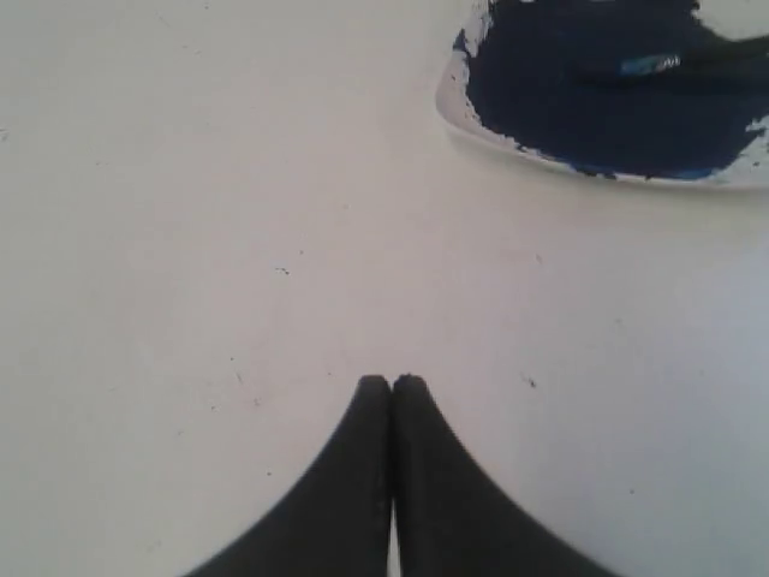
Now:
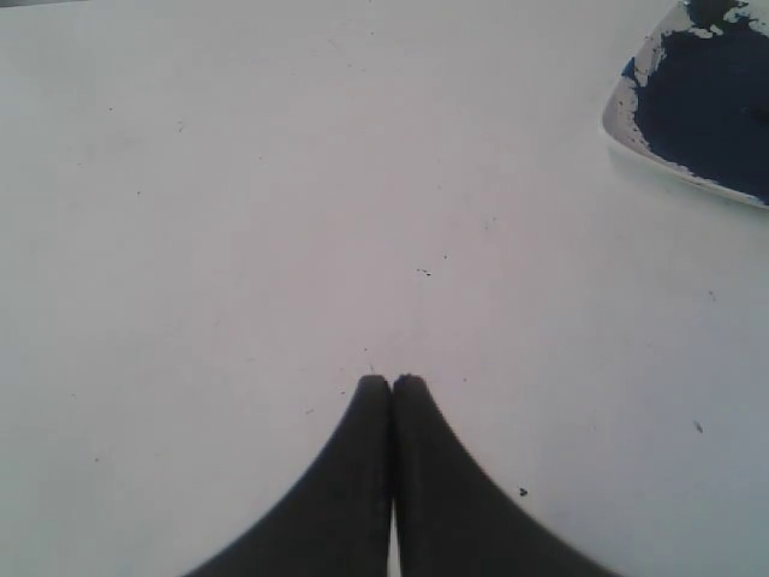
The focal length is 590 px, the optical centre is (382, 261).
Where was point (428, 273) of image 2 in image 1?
[287, 271]
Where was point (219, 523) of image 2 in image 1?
[101, 559]
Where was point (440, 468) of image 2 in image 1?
on the gripper
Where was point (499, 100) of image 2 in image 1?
[342, 78]
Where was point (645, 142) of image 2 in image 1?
[477, 116]
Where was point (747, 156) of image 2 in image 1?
[565, 123]
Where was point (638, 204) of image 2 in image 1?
[475, 179]
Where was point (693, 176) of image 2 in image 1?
[519, 148]
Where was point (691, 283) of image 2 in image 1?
[521, 251]
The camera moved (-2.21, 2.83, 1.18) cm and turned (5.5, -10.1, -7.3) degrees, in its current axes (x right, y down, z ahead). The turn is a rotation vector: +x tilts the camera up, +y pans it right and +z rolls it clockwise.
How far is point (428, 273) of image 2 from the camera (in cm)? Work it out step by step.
In image 1: (287, 271)
Lens distortion: small
With the camera's turn undone = (287, 271) rotated by (-5.5, 10.1, 7.3) degrees = (387, 322)
Shift in y = 322 - 273 = 49 px
Pixels from centre = 322 - 261 = 61 px
Depth = (focal length * move down - pixels from centre * move ahead) / shift = (590 * 2.83 - 61 * 1.18) / 49 = (1669.7 - 71.98) / 49 = 1597.72 / 49 = 32.6 cm
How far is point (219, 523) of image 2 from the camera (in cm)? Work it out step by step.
In image 1: (101, 559)
Lens distortion: small
With the camera's turn undone = (101, 559) rotated by (-5.5, 10.1, 7.3) degrees = (172, 577)
Shift in y = 577 - 523 = 54 px
Pixels from centre = 577 - 261 = 316 px
Depth = (focal length * move down - pixels from centre * move ahead) / shift = (590 * 2.83 - 316 * 1.18) / 54 = (1669.7 - 372.88) / 54 = 1296.82 / 54 = 24.0 cm
